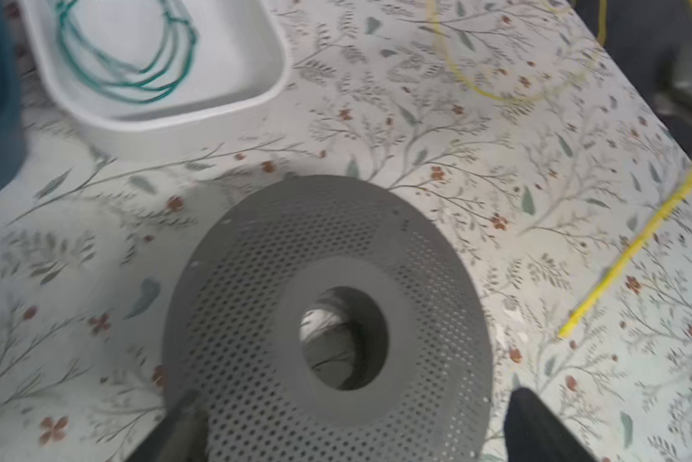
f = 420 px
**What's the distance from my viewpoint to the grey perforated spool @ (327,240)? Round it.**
27 centimetres.

